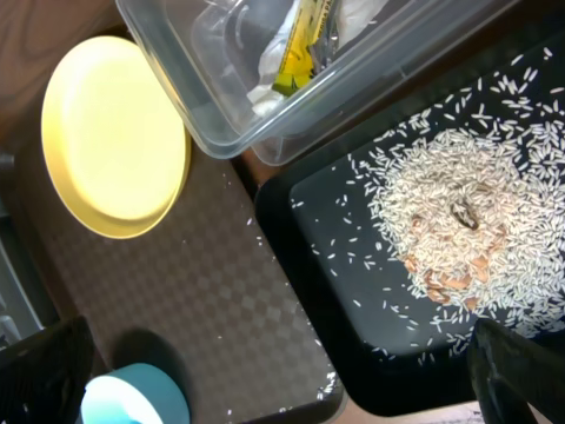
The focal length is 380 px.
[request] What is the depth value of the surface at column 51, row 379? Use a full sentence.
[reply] Relative to the camera, the surface at column 51, row 379 sits at a depth of 79 millimeters.
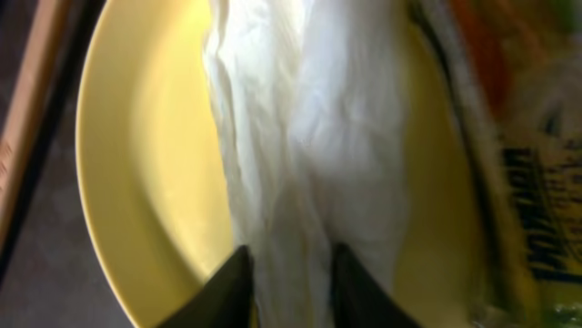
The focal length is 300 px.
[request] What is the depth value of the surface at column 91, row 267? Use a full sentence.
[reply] Relative to the camera, the surface at column 91, row 267 sits at a depth of 107 millimeters.
